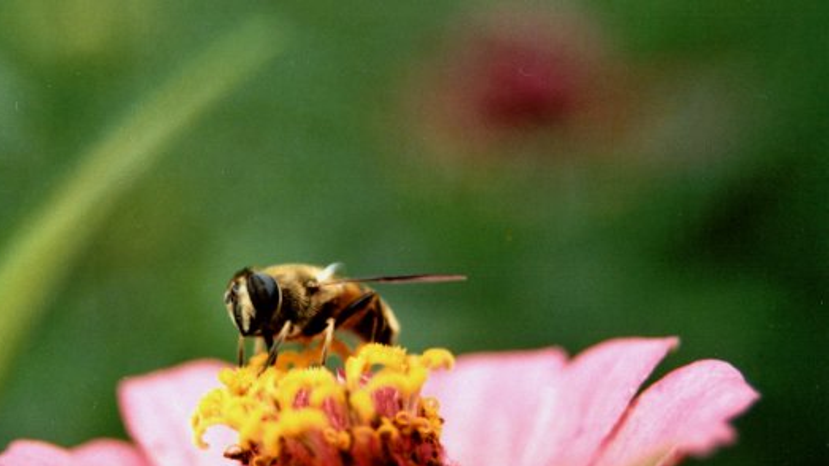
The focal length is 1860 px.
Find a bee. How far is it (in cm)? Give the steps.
Position in the image: (313, 305)
Opposite edges: (227, 308), (462, 279)
Apparent size = √((462 - 227)² + (308 - 279)²) = 237 px
True size ≈ 1.7 cm
Depth = focal length × true size / apparent size = 1860 × 1.7 / 237 = 13.3 cm
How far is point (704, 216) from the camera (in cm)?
18.4
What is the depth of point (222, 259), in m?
0.18
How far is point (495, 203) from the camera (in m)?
0.20
